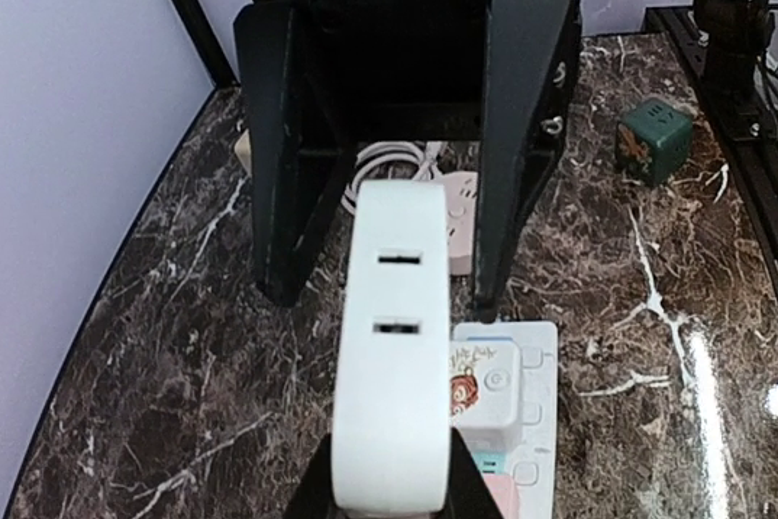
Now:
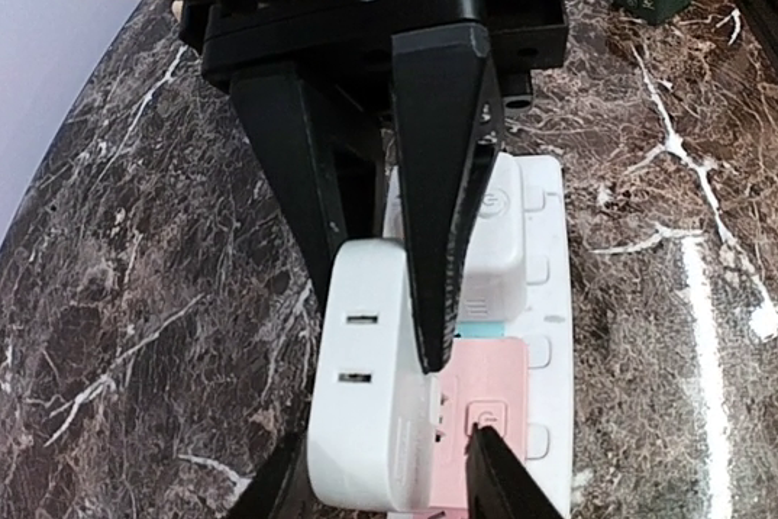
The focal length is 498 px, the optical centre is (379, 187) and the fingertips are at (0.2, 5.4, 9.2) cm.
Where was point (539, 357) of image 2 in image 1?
[529, 477]
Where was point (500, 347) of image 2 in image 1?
[497, 479]
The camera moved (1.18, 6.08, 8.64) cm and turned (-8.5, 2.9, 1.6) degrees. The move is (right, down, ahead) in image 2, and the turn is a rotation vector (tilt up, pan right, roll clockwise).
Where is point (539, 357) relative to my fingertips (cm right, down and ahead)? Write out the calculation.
Same point in image 1: (529, 477)
Lens distortion: too large to triangulate
Depth by eye ~ 20.9 cm
Right of the camera ~ 7.3 cm
Down from the camera ~ 7.7 cm
Offset = (right, down, depth) - fingertips = (7.3, 7.7, 20.9) - (0.2, 5.4, 9.2) = (7.1, 2.3, 11.7) cm
Would the fingertips close on that exact spot? no
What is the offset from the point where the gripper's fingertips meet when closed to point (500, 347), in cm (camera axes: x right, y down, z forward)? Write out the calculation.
Same point in image 1: (497, 479)
Lens distortion: too large to triangulate
Depth by eye ~ 15.9 cm
Right of the camera ~ 4.1 cm
Down from the camera ~ 5.4 cm
Offset = (right, down, depth) - fingertips = (4.1, 5.4, 15.9) - (0.2, 5.4, 9.2) = (3.9, 0.0, 6.7) cm
Would the fingertips close on that exact spot? no
